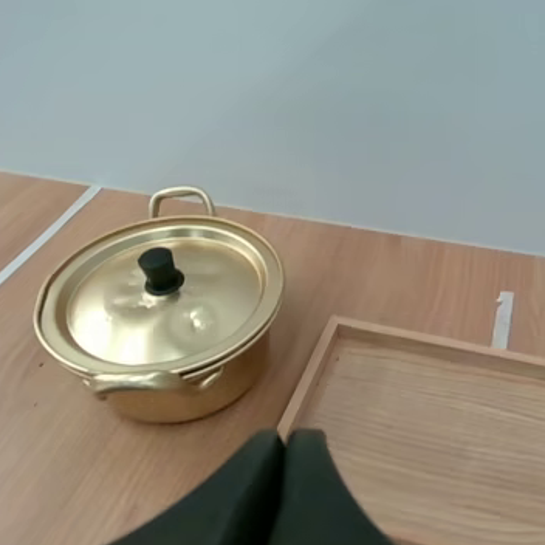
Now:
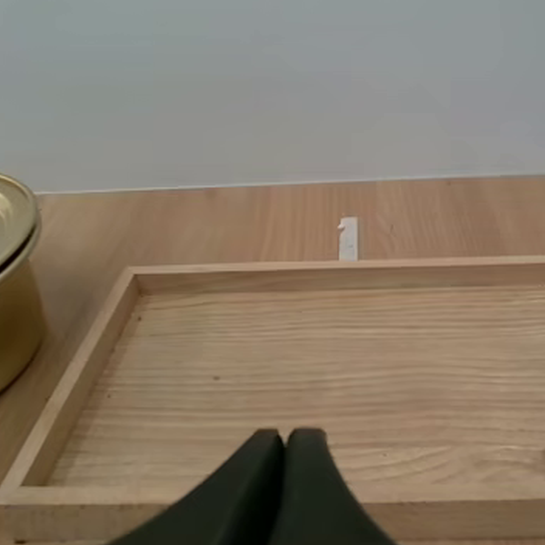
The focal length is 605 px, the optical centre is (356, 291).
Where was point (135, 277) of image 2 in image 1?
[338, 327]
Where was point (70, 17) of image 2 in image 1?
[316, 96]
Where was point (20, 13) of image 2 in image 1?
[280, 87]
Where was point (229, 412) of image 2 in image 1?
[396, 459]
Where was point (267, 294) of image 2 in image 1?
[433, 360]
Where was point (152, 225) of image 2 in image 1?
[347, 264]
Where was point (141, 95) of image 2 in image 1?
[357, 158]
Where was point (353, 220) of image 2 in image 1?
[510, 295]
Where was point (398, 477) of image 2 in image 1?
[509, 543]
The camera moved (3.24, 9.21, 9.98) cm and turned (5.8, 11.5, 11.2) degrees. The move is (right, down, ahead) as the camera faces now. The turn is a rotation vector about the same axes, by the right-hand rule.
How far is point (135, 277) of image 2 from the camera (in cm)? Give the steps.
Match in image 1: (338, 327)
Lens distortion: small
With the camera's turn undone = (338, 327) rotated by (-5.8, -11.5, -11.2) degrees = (228, 406)
Disparity in y = 406 - 277 = 129 px
Pixels from centre = 406 - 291 = 115 px
Depth = (focal length · move down - pixels from centre · move ahead) / disparity = (605 · 9.21 - 115 · 9.98) / 129 = (5572.05 - 1147.7) / 129 = 4424.35 / 129 = 34.3 cm
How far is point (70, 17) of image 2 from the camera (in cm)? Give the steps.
Match in image 1: (316, 96)
Lens distortion: small
With the camera's turn undone = (316, 96) rotated by (-5.8, -11.5, -11.2) degrees = (162, 179)
Disparity in y = 179 - 17 = 162 px
Pixels from centre = 179 - 291 = -112 px
Depth = (focal length · move down - pixels from centre · move ahead) / disparity = (605 · 9.21 - (-112) · 9.98) / 162 = (5572.05 - (-1117.76)) / 162 = 6689.81 / 162 = 41.3 cm
